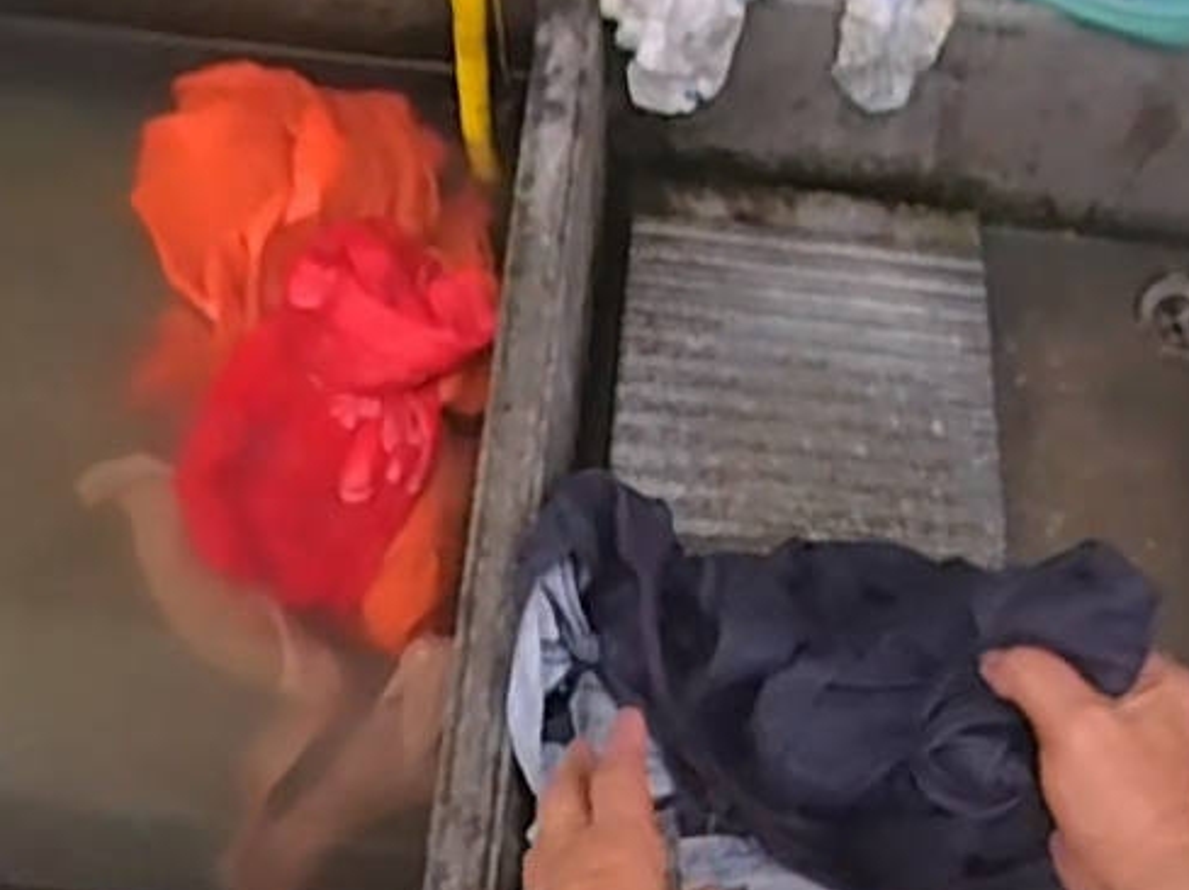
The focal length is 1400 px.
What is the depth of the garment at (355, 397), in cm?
71.6
